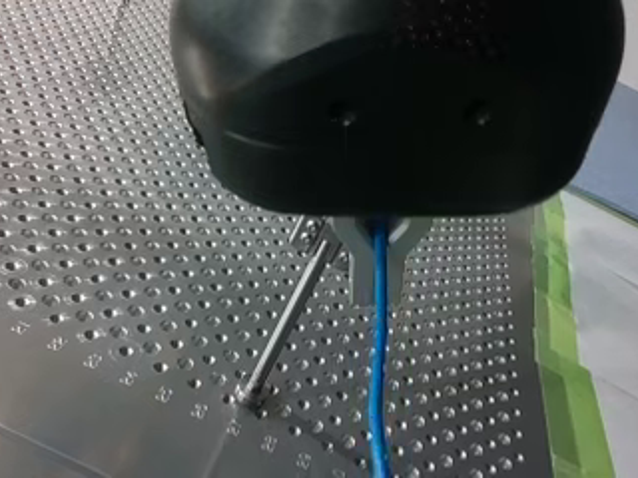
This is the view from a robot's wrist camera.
The estimated distance from the thin plain post at pixel <288, 325> to the spot at <232, 251> is 139 millimetres.
The estimated distance from the spot at <473, 363> to the spot at <587, 377> is 111 millimetres.
The estimated distance from the spot at <469, 445> to the spot at <166, 106> is 393 millimetres.
The estimated distance from the spot at <585, 241> to the spot at <8, 251> is 623 millimetres.
Along the depth axis, the spot at <585, 241> lies beyond the thin plain post at pixel <288, 325> by 424 millimetres.
The spot at <587, 377> appears at a camera distance of 482 millimetres.
From the viewpoint of this photo, the spot at <232, 251> is 428 millimetres away.
